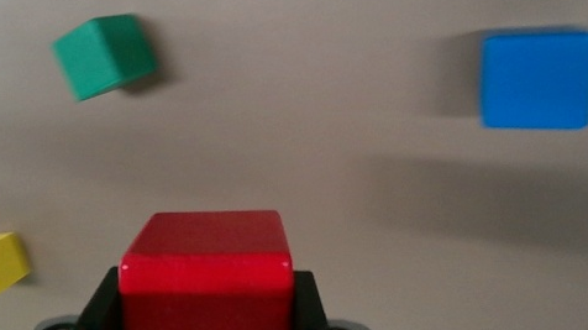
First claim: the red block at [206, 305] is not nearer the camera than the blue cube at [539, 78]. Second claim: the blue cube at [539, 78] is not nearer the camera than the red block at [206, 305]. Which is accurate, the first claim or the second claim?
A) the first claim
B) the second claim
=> B
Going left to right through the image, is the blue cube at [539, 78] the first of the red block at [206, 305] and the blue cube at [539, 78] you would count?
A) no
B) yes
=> A
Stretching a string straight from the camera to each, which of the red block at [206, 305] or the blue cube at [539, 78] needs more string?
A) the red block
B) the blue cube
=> B
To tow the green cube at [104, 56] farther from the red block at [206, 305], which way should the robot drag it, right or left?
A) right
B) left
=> B
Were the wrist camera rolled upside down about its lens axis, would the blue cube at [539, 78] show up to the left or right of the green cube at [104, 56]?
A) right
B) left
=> B
